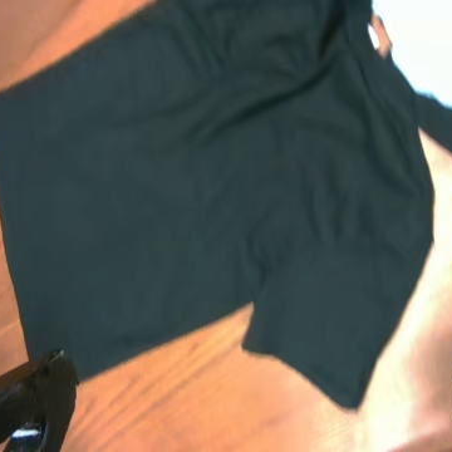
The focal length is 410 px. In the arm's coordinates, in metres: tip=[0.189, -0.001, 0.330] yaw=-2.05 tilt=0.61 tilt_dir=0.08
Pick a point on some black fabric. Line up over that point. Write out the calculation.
Black fabric: at (211, 176)
Spot straight below the gripper: (383, 283)
Gap right in the picture ≈ -0.202 m
Gap up in the picture ≈ 0.125 m
Picture right, in the arm's axes = (cos(yaw), sin(yaw)) = (cos(-2.05), sin(-2.05)) = (-0.461, -0.887)
Picture up, in the arm's axes = (-sin(yaw), cos(yaw)) = (0.887, -0.461)
Move = gap right × picture right + gap up × picture up = -0.202 × (-0.461, -0.887) + 0.125 × (0.887, -0.461) = (0.204, 0.122) m
Target = tip + move = (0.189, -0.001) + (0.204, 0.122) = (0.393, 0.121) m
Distance to move = √(0.204² + 0.122²) = 0.238 m
Lined up before the move (within 0.02 m)? 0.238 ≥ 0.02, so no
